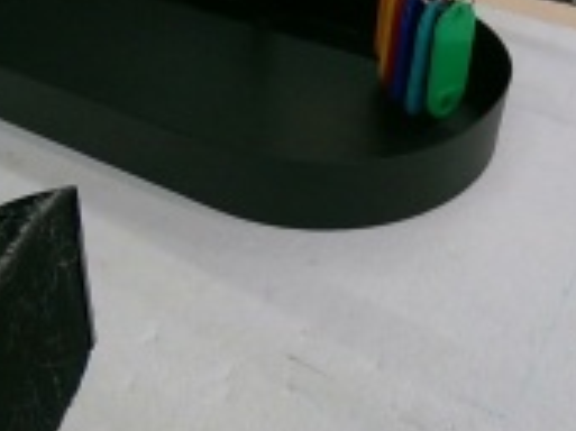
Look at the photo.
Relative to the camera, point x=331, y=126 sits at a depth of 31.5 cm.
From where the picture was taken, point x=574, y=31 is about 38.7 cm away.
The distance between the lens and point x=244, y=133 is 31.3 cm.
Seen from the camera, of point x=119, y=62 and point x=139, y=304 the further one is point x=119, y=62.
Of the pair point x=240, y=133 and point x=254, y=355, the one farther out is point x=240, y=133.
